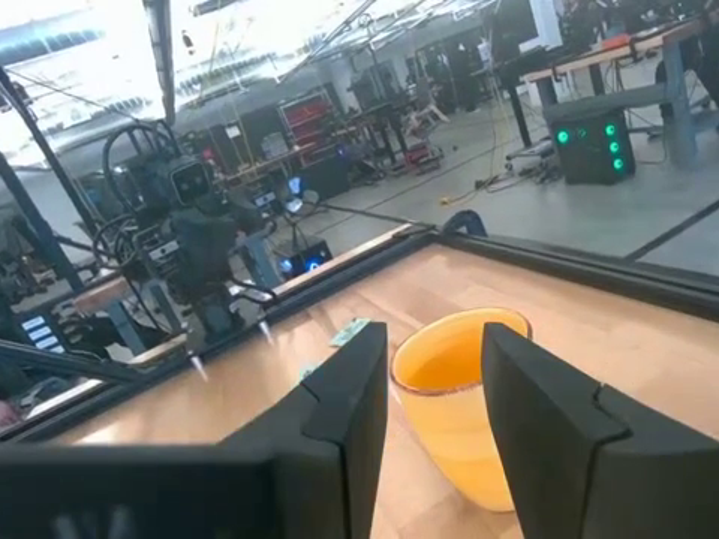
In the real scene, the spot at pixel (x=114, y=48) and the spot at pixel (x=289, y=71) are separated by 1.51 m, point to point.
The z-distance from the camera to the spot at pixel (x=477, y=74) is 4.76 m.
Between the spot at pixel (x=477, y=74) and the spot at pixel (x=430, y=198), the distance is 1.58 m.
